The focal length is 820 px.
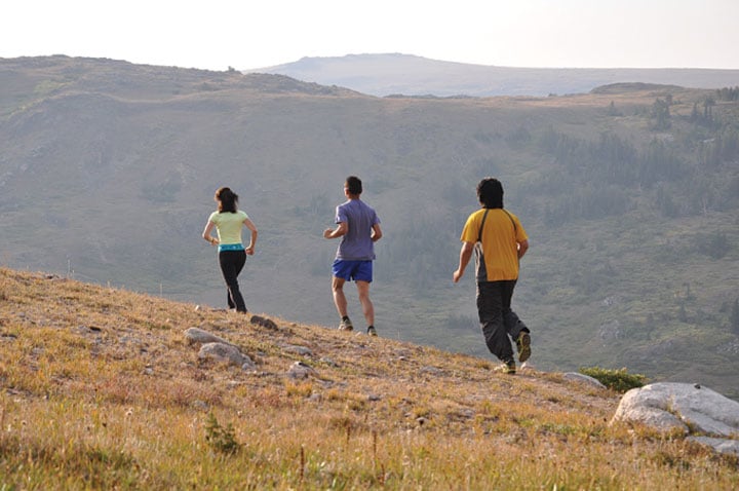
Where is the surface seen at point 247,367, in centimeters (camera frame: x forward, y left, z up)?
(1106, 164, -164)

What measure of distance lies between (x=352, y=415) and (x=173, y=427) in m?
2.77

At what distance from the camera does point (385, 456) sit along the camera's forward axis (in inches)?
233

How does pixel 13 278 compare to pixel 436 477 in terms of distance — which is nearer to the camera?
pixel 436 477

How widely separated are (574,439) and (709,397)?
2.34 metres

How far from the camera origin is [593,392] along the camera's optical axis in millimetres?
13500

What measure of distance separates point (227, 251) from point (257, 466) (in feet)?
31.6

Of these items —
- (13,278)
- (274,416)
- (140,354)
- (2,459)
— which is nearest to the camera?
(2,459)

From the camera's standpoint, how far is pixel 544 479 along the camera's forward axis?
17.8ft

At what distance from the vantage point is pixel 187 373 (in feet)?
33.6

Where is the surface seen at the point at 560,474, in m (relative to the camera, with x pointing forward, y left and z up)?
(5.59, -1.30, -1.56)

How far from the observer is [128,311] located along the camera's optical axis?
14.0m

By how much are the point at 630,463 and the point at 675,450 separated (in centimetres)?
149

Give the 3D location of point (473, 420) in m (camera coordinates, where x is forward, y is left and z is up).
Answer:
(9.40, -1.19, -2.01)

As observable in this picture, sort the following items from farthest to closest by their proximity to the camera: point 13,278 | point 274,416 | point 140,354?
point 13,278
point 140,354
point 274,416

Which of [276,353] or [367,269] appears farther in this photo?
[367,269]

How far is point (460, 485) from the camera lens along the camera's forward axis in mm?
5035

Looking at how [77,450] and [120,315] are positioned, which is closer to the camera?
[77,450]

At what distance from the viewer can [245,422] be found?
290 inches

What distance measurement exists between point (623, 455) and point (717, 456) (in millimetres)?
1451

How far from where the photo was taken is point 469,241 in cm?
1167

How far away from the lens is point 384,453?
6086 mm

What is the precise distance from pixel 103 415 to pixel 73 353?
3.92 m
